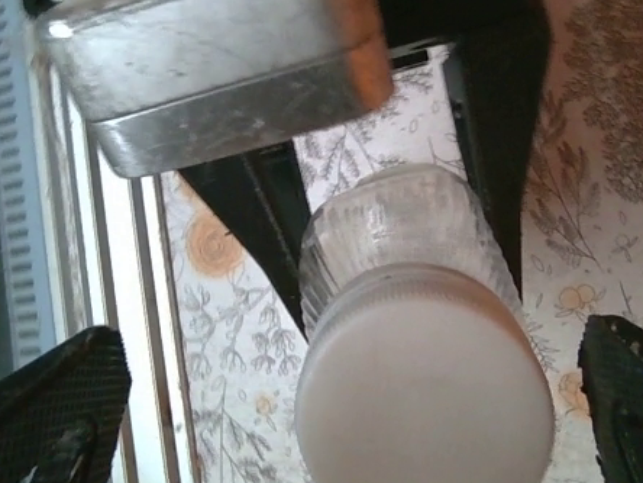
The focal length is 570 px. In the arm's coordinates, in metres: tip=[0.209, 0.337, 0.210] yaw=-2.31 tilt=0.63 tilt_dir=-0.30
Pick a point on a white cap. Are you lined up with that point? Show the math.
White cap: pixel (425, 403)
Where the gripper would land if lowered vertically: (354, 348)
Error right in the image ≈ 0.014 m
Error up in the image ≈ -0.005 m
Image right, in the arm's axes = (cos(yaw), sin(yaw)) = (cos(-2.31), sin(-2.31)) = (-0.674, -0.739)
Image up, in the arm's axes = (-sin(yaw), cos(yaw)) = (0.739, -0.674)
Move = error right × image right + error up × image up = 0.014 × (-0.674, -0.739) + (-0.005) × (0.739, -0.674) = (-0.013, -0.007) m
New position = tip + move = (0.209, 0.337) + (-0.013, -0.007) = (0.196, 0.330) m
Length of the move = √((-0.013)² + (-0.007)²) = 0.015 m
Lined up (within 0.02 m)? 0.015 < 0.02, so yes
